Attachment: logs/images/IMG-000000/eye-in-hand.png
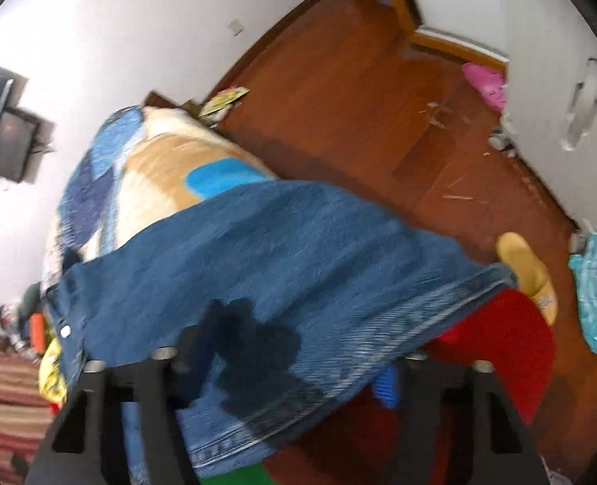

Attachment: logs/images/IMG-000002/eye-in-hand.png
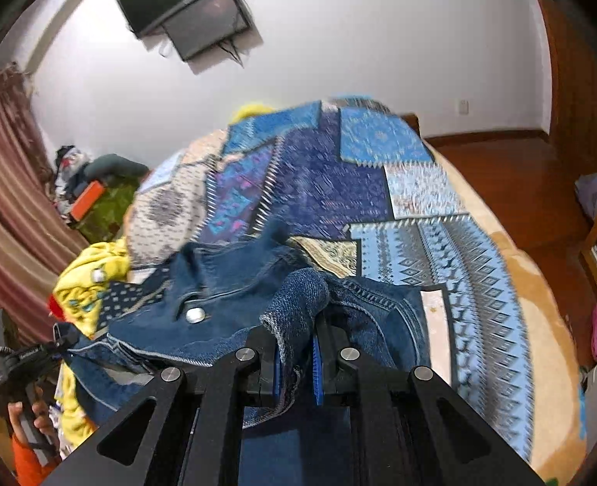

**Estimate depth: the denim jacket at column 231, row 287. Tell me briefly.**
Roughly 24cm.

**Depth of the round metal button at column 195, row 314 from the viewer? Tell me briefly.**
22cm or so.

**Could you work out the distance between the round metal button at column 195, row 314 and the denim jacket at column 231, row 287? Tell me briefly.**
Roughly 5cm.

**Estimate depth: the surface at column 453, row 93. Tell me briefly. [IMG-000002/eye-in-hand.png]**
Depth: 97cm.

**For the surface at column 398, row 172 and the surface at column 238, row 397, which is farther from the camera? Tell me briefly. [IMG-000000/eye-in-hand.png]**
It's the surface at column 398, row 172.

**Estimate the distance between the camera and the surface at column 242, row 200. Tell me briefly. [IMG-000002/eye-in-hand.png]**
Roughly 41cm.

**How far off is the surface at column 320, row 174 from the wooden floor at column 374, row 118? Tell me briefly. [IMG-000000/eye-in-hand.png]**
That's roughly 26cm.

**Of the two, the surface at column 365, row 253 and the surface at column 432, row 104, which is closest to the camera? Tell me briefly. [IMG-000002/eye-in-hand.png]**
The surface at column 365, row 253 is the nearer one.

